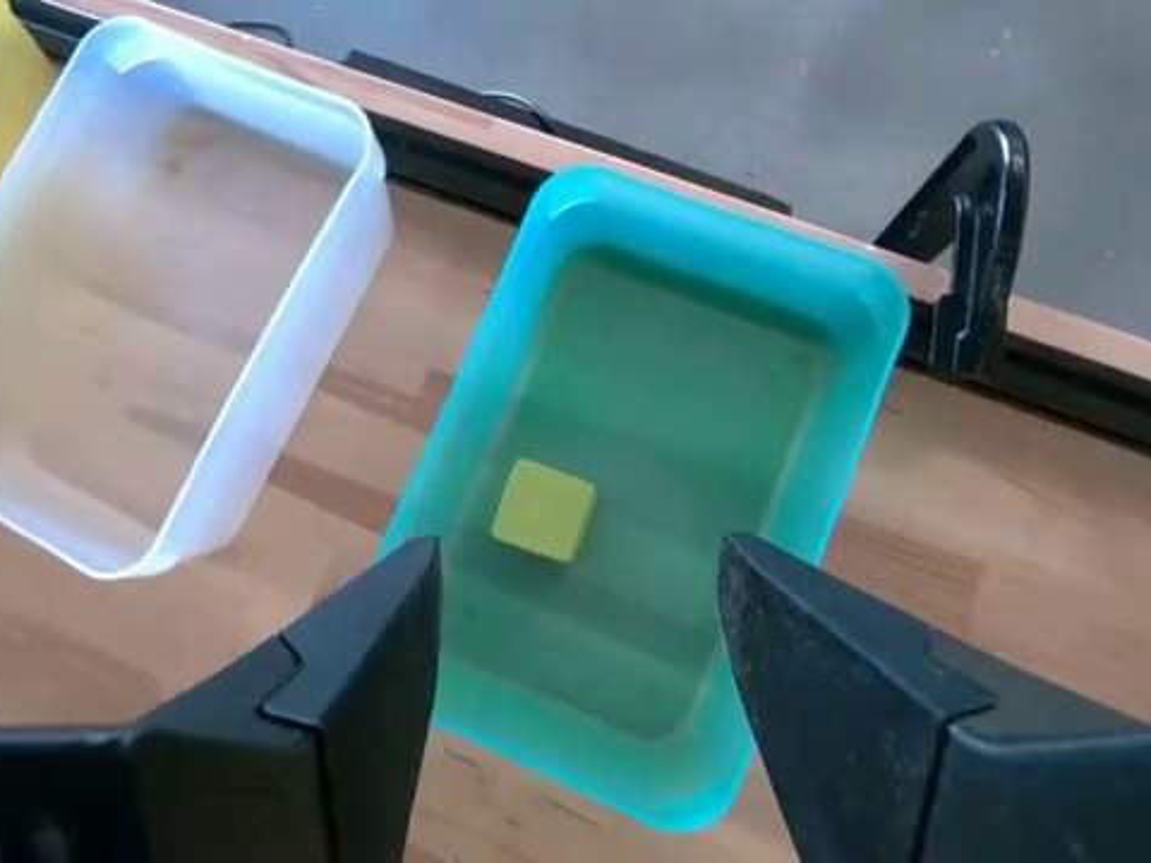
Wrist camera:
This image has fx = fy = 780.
**Question:** What's the length of the vector from the teal bin at (826,312) to the yellow-green block at (545,509) in cm? No need to be exact. Answer in JSON.
**Answer:** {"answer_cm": 13}

**Question:** Can you tell how far the yellow-green block is from the camera in cm? No need to be exact. Answer in JSON.
**Answer:** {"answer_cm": 28}

**Question:** For this image, determine the depth of the teal bin. I need it in cm. No need to be exact. Answer in JSON.
**Answer:** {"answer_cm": 29}

